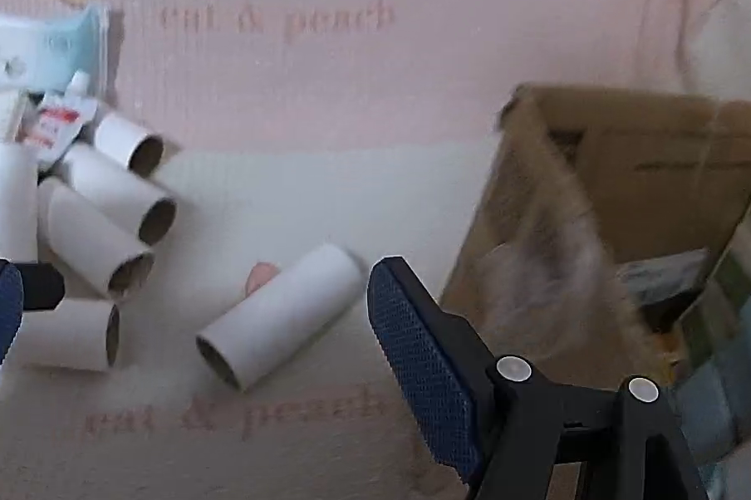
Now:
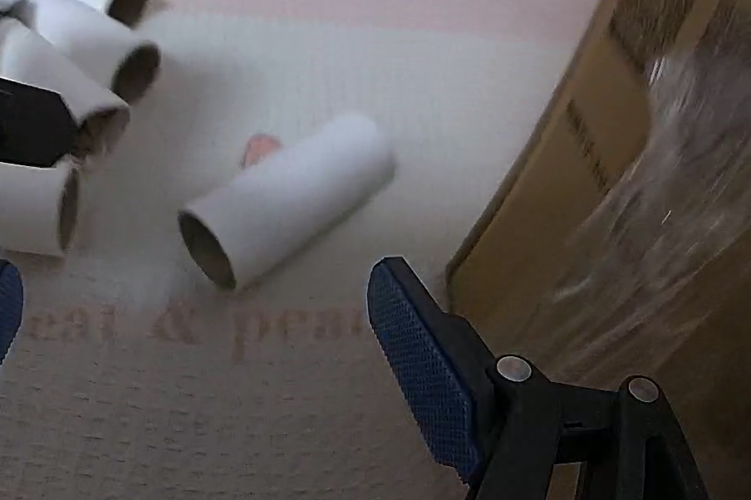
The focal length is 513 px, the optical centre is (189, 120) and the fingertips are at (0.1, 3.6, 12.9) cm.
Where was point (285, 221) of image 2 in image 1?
[280, 332]
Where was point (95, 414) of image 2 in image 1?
[138, 484]
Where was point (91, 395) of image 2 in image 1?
[135, 471]
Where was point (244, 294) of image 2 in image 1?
[249, 392]
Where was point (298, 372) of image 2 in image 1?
[291, 446]
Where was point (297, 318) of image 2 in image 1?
[290, 407]
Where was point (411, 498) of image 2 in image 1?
out of view
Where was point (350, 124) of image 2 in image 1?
[331, 251]
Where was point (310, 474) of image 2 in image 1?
out of view
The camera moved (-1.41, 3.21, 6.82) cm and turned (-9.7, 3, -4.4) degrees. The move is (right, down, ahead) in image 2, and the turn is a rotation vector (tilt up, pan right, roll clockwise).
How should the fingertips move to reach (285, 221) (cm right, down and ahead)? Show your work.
Same point in image 1: (280, 332)
Lens distortion: too large to triangulate
Depth ≈ 21.4 cm
Right of the camera = (x - centre x) × depth / focal length = (285 - 189) × 21.4 / 513 = 4.0 cm
Down from the camera = (y - centre y) × depth / focal length = (221 - 120) × 21.4 / 513 = 4.2 cm
Offset = (right, down, depth) - fingertips = (4.0, 4.2, 21.4) - (0.1, 3.6, 12.9) = (3.9, 0.6, 8.5) cm
Is that point where the fingertips would close? no
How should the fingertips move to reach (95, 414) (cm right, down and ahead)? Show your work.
Same point in image 1: (138, 484)
Lens distortion: too large to triangulate
Depth ≈ 17.0 cm
Right of the camera ≈ -3.6 cm
Down from the camera ≈ 11.2 cm
Offset = (right, down, depth) - fingertips = (-3.6, 11.2, 17.0) - (0.1, 3.6, 12.9) = (-3.7, 7.6, 4.1) cm
Is that point where the fingertips would close? no
